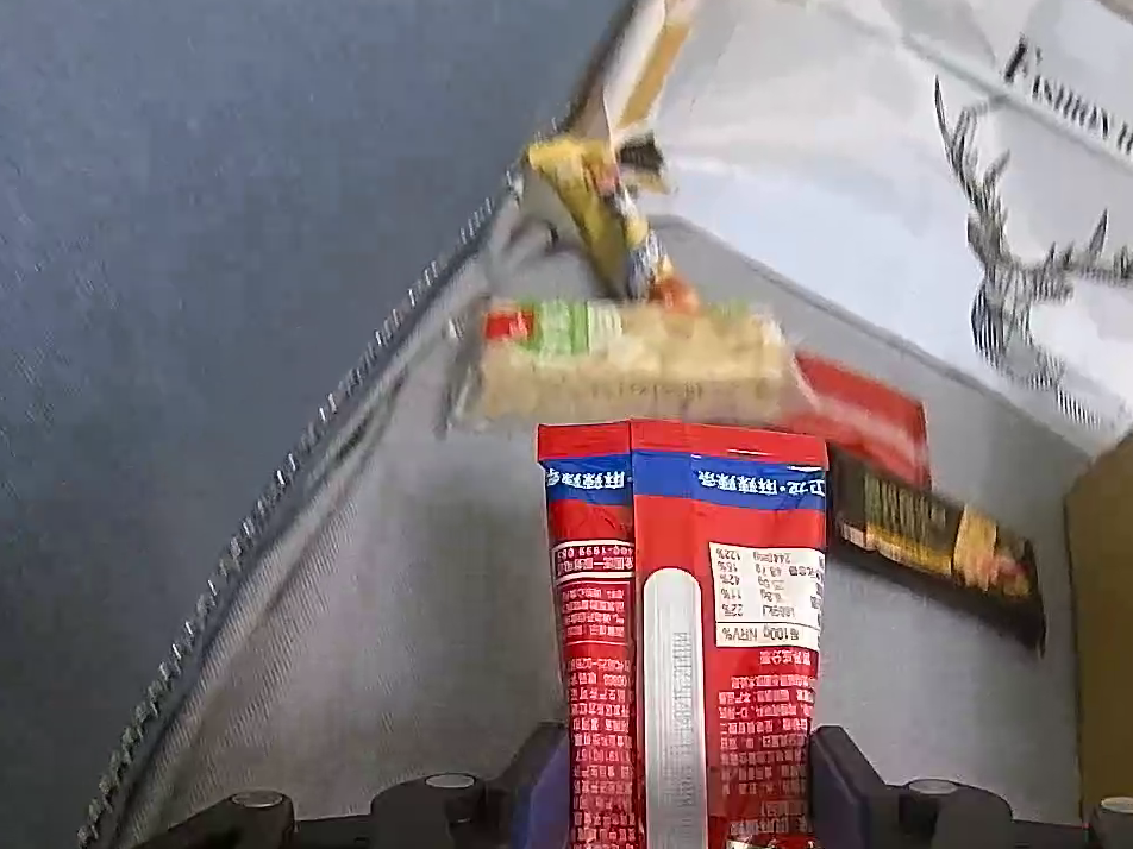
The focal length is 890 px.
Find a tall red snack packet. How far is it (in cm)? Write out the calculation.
Location: (730, 508)
Edge pixels: (638, 706), (812, 702)
Size in pixels = √((812 - 638)² + (706 - 702)²) = 174 px
Real size ≈ 3.2 cm
Distance = focal length · real size / size in pixels = 890 · 3.2 / 174 = 16.4 cm
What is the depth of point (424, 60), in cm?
19.5
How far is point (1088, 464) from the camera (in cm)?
43.1
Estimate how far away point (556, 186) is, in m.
0.346
